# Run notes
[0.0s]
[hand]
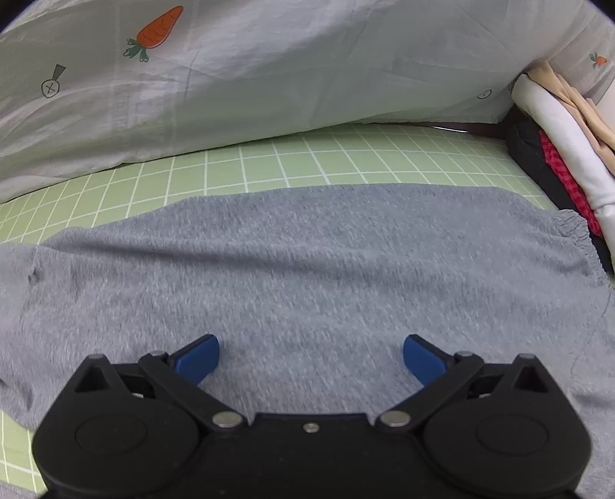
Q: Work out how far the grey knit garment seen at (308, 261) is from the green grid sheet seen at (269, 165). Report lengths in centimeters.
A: 14.0 centimetres.
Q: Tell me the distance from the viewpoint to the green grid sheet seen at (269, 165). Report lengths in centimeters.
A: 27.5 centimetres.
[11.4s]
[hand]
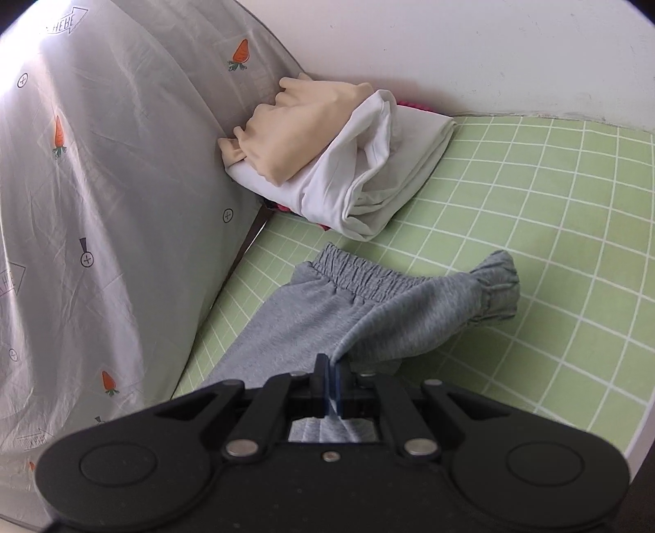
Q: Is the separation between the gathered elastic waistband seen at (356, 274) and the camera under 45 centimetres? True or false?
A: True.
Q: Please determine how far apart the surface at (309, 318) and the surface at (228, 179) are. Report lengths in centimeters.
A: 34.2 centimetres.
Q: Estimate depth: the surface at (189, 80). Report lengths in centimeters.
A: 38.1 centimetres.
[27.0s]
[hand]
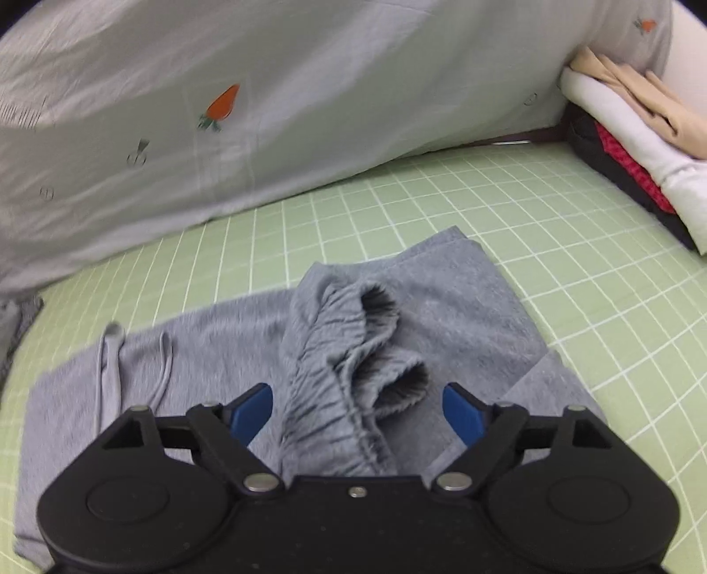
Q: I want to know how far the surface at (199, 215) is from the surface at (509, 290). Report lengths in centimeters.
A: 39.9 centimetres.
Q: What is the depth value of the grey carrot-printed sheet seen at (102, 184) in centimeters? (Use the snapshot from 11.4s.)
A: 35.9 centimetres.
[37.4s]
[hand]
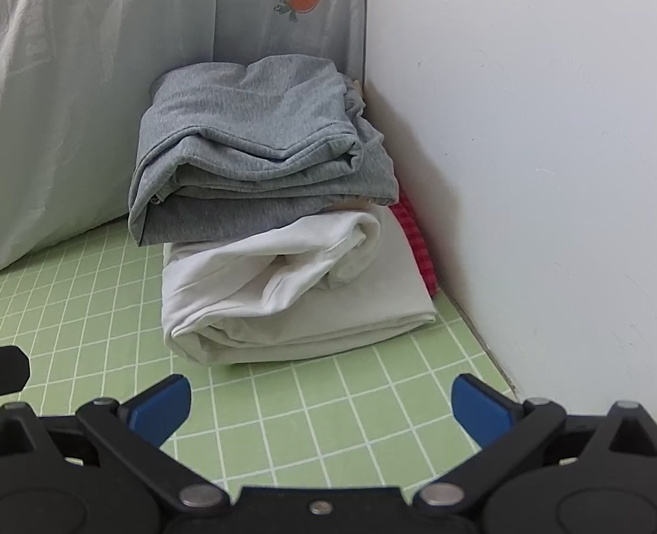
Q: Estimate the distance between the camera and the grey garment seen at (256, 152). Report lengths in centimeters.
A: 32.2 centimetres.
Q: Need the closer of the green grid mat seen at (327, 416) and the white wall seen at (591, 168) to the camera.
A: The white wall.
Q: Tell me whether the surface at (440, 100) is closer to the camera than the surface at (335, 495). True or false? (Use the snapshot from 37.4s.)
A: False.
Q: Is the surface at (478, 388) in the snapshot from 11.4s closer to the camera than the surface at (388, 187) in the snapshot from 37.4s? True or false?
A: True.
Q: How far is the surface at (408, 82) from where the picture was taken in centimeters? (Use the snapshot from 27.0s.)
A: 31.5 centimetres.
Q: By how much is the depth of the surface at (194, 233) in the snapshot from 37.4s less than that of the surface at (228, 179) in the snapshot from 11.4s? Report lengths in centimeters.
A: 19.6 centimetres.
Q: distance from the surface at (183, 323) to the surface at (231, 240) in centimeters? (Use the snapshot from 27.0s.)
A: 13.6 centimetres.
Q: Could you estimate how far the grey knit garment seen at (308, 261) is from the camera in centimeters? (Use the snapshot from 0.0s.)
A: 18.6 centimetres.
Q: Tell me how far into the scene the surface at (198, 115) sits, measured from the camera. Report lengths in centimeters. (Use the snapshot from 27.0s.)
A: 31.0 centimetres.
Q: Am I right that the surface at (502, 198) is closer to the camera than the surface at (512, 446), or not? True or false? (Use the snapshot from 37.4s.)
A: False.
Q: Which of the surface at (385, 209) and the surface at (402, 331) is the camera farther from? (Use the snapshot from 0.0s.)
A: The surface at (385, 209).
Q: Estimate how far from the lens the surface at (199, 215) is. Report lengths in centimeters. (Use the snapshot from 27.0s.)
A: 40.8 centimetres.
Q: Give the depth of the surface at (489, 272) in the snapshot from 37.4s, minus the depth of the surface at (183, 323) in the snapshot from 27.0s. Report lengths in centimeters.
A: 5.7 centimetres.
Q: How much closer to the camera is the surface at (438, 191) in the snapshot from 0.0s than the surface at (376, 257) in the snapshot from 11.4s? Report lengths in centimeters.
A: 9.9 centimetres.
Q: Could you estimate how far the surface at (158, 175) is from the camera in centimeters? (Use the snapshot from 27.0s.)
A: 35.6 centimetres.
